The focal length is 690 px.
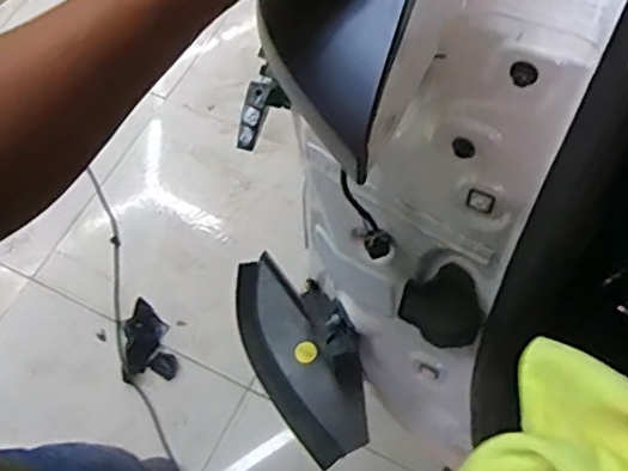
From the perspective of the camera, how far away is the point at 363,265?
637 mm

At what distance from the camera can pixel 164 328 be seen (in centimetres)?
158.1

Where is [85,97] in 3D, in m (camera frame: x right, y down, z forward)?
(-0.120, -0.073, 0.362)

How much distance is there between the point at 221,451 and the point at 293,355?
732 mm

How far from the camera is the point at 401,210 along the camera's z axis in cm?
57.2

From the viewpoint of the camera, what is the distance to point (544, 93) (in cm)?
43.3

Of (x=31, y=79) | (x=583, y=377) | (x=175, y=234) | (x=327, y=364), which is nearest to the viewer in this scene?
(x=31, y=79)

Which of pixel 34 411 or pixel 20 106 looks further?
pixel 34 411

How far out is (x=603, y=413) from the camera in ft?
1.339

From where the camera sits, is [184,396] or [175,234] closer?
[184,396]

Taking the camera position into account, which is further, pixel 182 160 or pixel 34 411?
pixel 182 160

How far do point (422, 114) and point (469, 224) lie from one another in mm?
98

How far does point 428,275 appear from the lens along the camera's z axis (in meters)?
0.598

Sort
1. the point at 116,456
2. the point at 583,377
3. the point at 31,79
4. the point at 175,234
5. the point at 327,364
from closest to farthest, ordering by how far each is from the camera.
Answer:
the point at 31,79, the point at 583,377, the point at 327,364, the point at 116,456, the point at 175,234

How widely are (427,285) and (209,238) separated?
3.775 feet

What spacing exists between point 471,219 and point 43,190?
1.023ft

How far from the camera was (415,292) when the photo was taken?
1.957 ft

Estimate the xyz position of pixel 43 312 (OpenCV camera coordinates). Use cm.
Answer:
(-63.1, 18.0, 160.8)

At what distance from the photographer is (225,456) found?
1.445 m

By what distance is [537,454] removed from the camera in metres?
0.403

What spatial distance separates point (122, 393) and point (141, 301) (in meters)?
0.219

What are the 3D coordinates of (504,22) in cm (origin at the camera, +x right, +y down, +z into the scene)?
(11.5, -12.9, 41.8)

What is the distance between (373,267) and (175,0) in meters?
0.350
